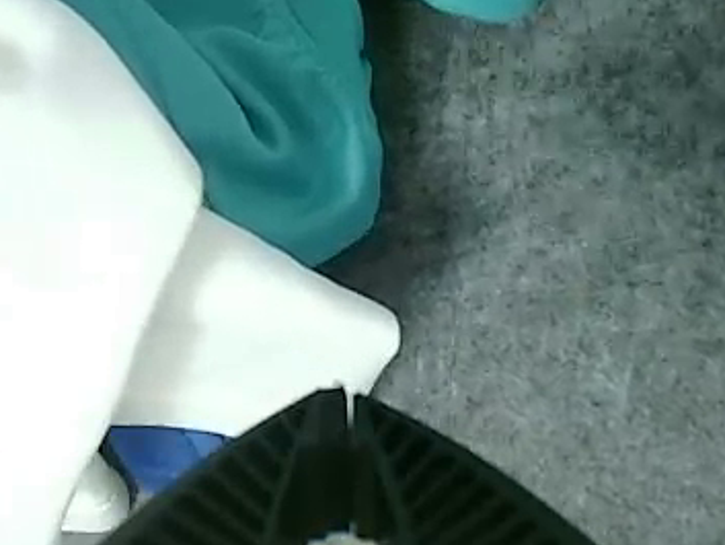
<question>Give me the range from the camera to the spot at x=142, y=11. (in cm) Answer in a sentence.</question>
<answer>The camera is separated from the spot at x=142, y=11 by 18.3 cm.</answer>
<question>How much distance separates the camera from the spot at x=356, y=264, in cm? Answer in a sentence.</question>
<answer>The spot at x=356, y=264 is at a depth of 24.1 cm.</answer>
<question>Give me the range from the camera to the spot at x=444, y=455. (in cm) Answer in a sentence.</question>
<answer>The spot at x=444, y=455 appears at a camera distance of 11.3 cm.</answer>
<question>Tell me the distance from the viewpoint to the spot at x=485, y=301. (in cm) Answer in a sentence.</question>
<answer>Measured from the camera, the spot at x=485, y=301 is 23.5 cm away.</answer>
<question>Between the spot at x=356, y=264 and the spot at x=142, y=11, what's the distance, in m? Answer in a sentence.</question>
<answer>The real-world distance between the spot at x=356, y=264 and the spot at x=142, y=11 is approximately 0.087 m.</answer>
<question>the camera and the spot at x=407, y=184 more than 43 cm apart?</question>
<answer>nope</answer>
